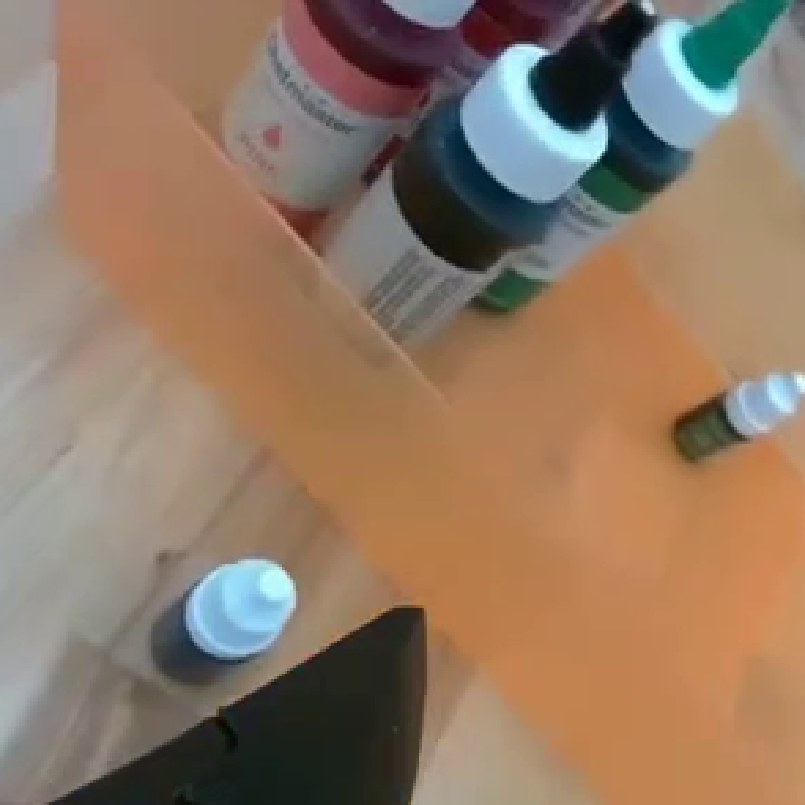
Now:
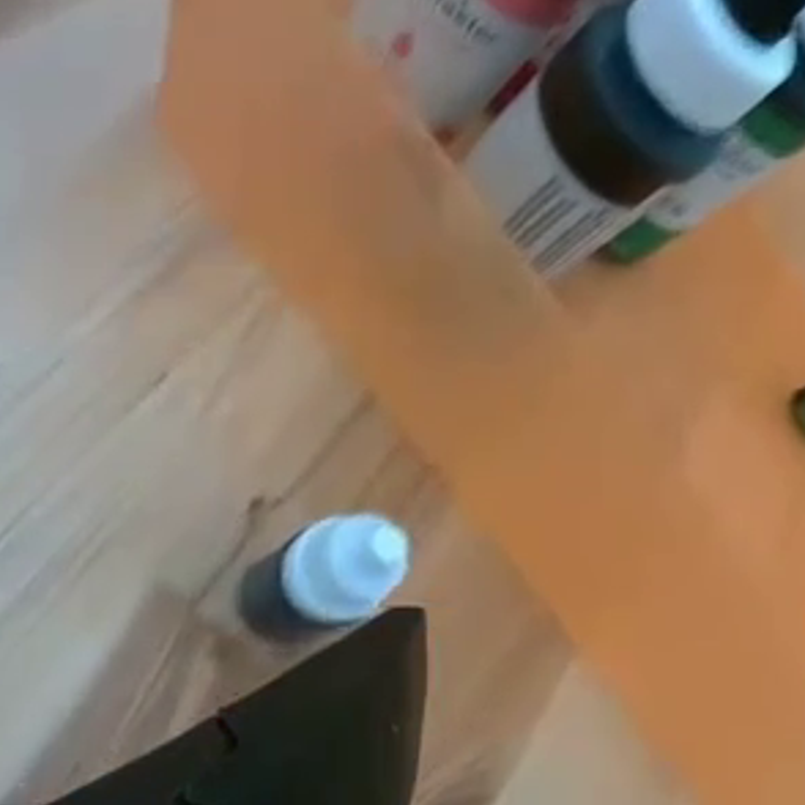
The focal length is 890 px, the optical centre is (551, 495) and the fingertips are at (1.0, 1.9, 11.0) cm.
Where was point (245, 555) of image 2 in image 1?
[155, 604]
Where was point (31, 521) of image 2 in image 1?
out of view
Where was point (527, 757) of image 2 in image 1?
[433, 767]
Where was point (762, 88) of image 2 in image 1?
[583, 166]
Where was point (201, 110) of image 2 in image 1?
[92, 205]
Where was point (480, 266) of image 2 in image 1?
[348, 340]
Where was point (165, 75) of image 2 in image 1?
[57, 173]
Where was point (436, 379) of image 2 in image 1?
[321, 433]
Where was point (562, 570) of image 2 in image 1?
[452, 597]
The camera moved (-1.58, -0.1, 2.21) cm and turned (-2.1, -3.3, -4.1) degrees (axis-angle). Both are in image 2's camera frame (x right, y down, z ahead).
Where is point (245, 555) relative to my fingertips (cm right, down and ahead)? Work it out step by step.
Same point in image 1: (155, 604)
Lens distortion: small, but the point shifts too little to triangulate reliably
Estimated depth ≈ 18.2 cm
Right of the camera = (x − centre x) × depth / focal length = (245 − 551) × 18.2 / 890 = -6.3 cm
Down from the camera = (y − centre y) × depth / focal length = (555 − 495) × 18.2 / 890 = 1.2 cm
Offset = (right, down, depth) − fingertips = (-6.3, 1.2, 18.2) − (1.0, 1.9, 11.0) = (-7.3, -0.7, 7.2) cm
Between the fingers? no
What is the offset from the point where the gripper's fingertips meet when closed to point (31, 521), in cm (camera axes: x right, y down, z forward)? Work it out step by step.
Same point in image 1: out of view, so can't triangulate
Estimated depth ≈ 16.0 cm
Right of the camera = (x − centre x) × depth / focal length = (31 − 551) × 16.0 / 890 = -9.3 cm
Down from the camera = (y − centre y) × depth / focal length = (521 − 495) × 16.0 / 890 = 0.5 cm
Offset = (right, down, depth) − fingertips = (-9.3, 0.5, 16.0) − (1.0, 1.9, 11.0) = (-10.3, -1.4, 5.0) cm
Between the fingers? no
